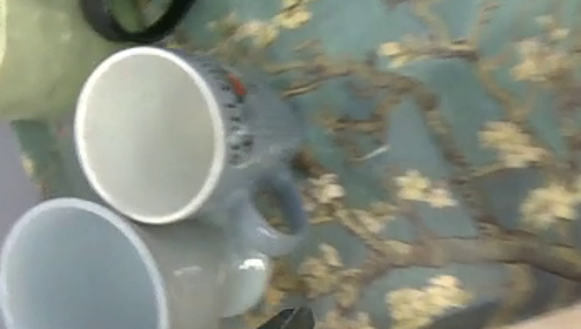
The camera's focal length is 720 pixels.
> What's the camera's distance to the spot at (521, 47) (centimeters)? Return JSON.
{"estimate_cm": 31.4}
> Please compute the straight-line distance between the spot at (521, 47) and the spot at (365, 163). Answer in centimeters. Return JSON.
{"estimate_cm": 9.3}
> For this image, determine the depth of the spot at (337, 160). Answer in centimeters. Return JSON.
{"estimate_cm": 36.1}
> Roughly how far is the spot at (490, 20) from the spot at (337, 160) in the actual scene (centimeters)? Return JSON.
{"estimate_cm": 10.0}
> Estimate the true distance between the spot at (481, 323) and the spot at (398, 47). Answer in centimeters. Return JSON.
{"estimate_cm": 13.7}
